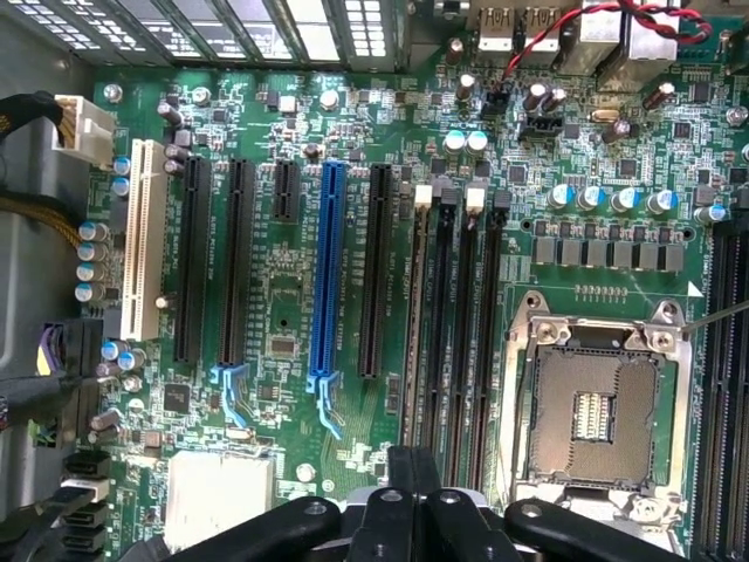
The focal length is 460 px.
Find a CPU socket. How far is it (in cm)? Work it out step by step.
Position in the image: (591, 409)
Edge pixels: (500, 412), (688, 424)
Span in pixels = √((688 - 500)² + (424 - 412)²) = 188 px
Actual span ≈ 7.9 cm
Depth = focal length · actual span / span in pixels = 460 · 7.9 / 188 = 19.3 cm
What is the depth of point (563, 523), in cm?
8.9
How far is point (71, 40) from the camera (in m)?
0.190
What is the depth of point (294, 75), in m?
0.205
